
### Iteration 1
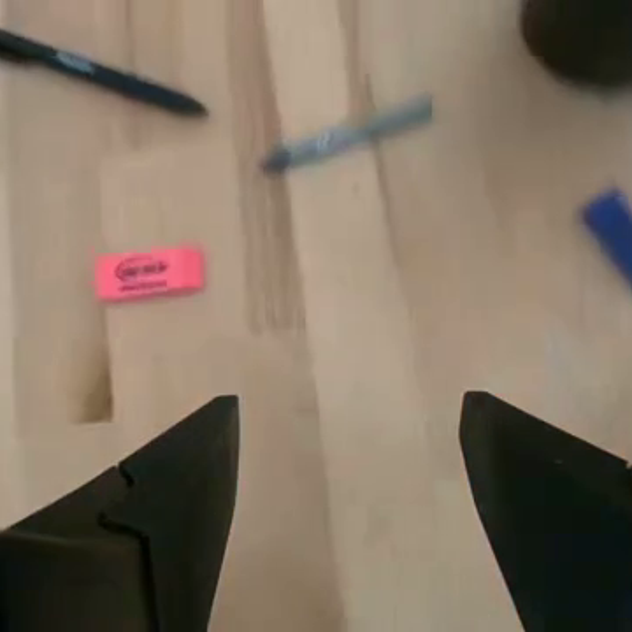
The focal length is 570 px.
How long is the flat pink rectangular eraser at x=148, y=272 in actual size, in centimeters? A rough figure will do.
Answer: approximately 5 centimetres

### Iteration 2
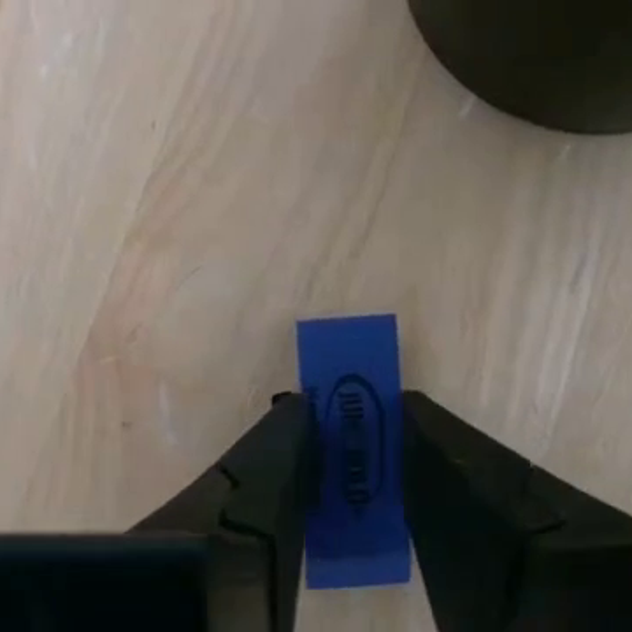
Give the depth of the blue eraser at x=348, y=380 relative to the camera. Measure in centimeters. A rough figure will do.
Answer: approximately 9 centimetres
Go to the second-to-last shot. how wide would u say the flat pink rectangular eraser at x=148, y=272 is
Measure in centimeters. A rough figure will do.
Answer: approximately 2 centimetres
